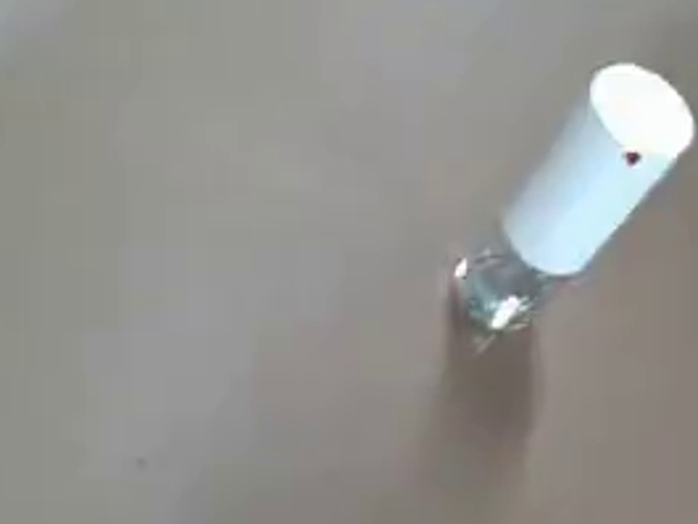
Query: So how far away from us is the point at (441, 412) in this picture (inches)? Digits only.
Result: 23.6
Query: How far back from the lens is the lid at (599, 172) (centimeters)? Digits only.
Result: 51.9
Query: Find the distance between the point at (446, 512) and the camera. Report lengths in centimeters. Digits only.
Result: 56.4
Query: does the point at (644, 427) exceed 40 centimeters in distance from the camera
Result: yep
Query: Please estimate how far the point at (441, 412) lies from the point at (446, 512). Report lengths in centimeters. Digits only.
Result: 6.3
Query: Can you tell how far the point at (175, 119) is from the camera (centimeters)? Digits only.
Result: 66.4
